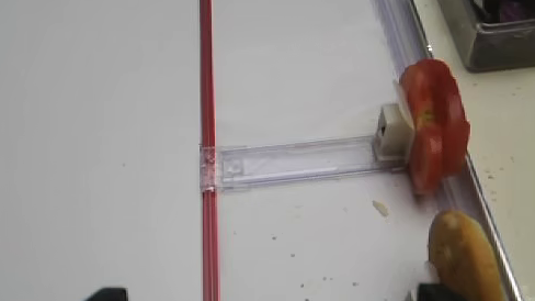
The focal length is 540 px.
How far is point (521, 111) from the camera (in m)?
0.421
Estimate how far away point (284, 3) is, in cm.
51.2
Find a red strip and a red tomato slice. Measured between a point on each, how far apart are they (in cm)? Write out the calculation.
Red strip: pixel (211, 267), depth ≈ 36.4 cm
Red tomato slice: pixel (425, 164), depth ≈ 34.5 cm
Offset across the image ≈ 15.6 cm
Depth offset = 36.4 − 34.5 = 1.9 cm
Straight-line distance = √(offset across the image² + depth offset²) = √(15.6² + 1.9²) = 15.7 cm
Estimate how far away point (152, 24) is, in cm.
50.6
